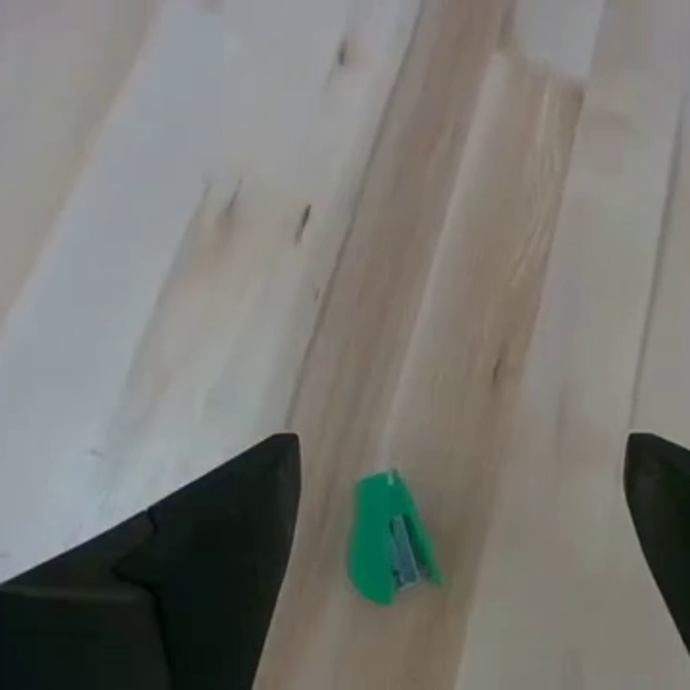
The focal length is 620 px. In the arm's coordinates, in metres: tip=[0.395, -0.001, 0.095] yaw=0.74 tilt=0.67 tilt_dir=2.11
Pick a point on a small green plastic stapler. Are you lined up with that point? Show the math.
Small green plastic stapler: pixel (390, 539)
Where the gripper would land if lowered vertically: (398, 498)
Gap right in the picture ≈ -0.002 m
Gap up in the picture ≈ -0.013 m
Picture right, in the arm's axes = (cos(yaw), sin(yaw)) = (cos(0.74), sin(0.74)) = (0.738, 0.674)
Picture up, in the arm's axes = (-sin(yaw), cos(yaw)) = (-0.674, 0.738)
Move = gap right × picture right + gap up × picture up = -0.002 × (0.738, 0.674) + (-0.013) × (-0.674, 0.738) = (0.007, -0.011) m
New position = tip + move = (0.395, -0.001) + (0.007, -0.011) = (0.402, -0.012) m
Length of the move = √(0.007² + (-0.011)²) = 0.013 m
Lined up (within 0.02 m)? 0.013 < 0.02, so yes
